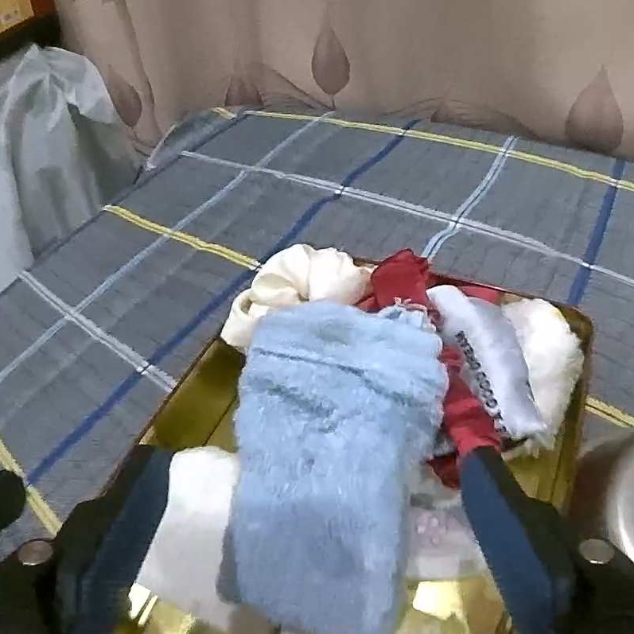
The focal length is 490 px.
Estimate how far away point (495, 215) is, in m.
0.35
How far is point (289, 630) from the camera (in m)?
0.16
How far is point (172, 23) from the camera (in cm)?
48.0
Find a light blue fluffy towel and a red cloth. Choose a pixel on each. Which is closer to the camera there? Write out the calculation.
Light blue fluffy towel: pixel (340, 392), depth ≈ 15.8 cm
Red cloth: pixel (402, 281), depth ≈ 21.6 cm
Depths: 15.8 < 21.6
Answer: light blue fluffy towel
